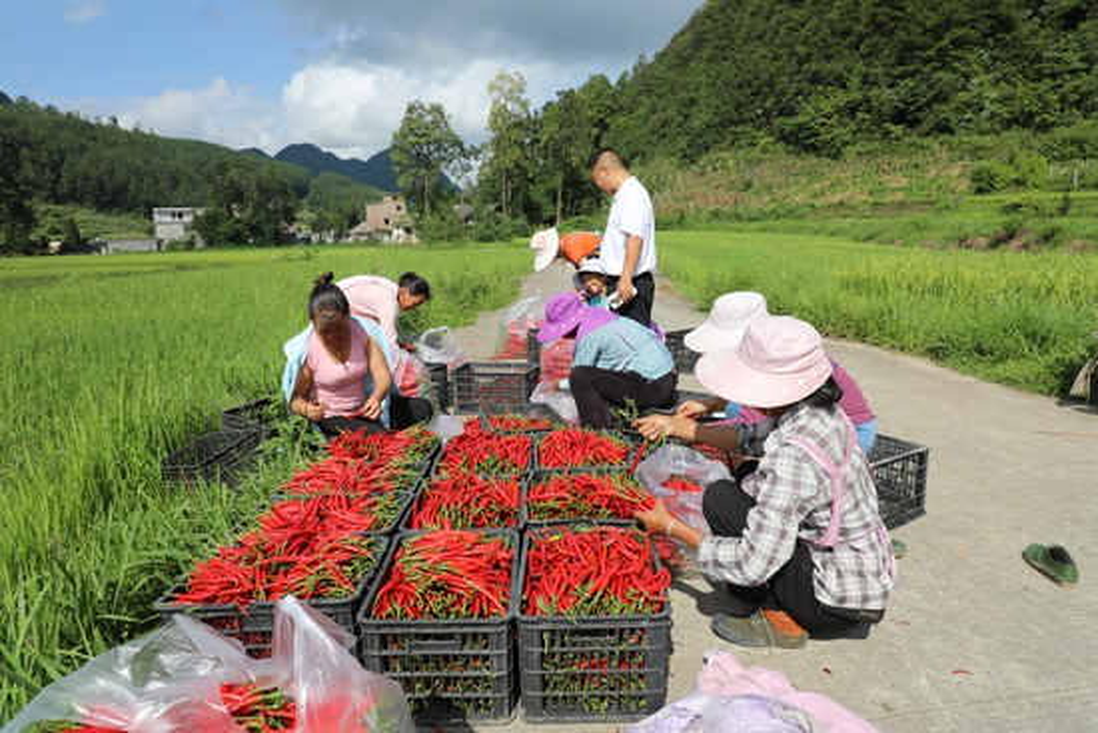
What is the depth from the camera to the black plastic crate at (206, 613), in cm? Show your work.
Edges: (161, 596), (247, 616)
Physical size across the view ~ 31.2 cm
Size in pixels = sqrt((247 - 161)**2 + (616 - 596)**2) = 88 px
Focal length ~ 680 px
Depth = focal length * physical size / size in pixels = 680 * 31.2 / 88 = 241.1 cm
